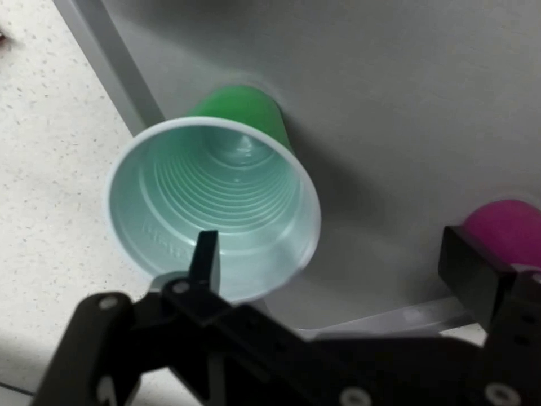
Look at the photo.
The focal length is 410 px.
- the spot at (219, 64) z-depth: 25.2 cm.
- depth of the green cup located at (216, 191): 24.0 cm.
- larger camera distance the spot at (499, 358) or the purple cup located at (530, 237): The purple cup located at (530, 237).
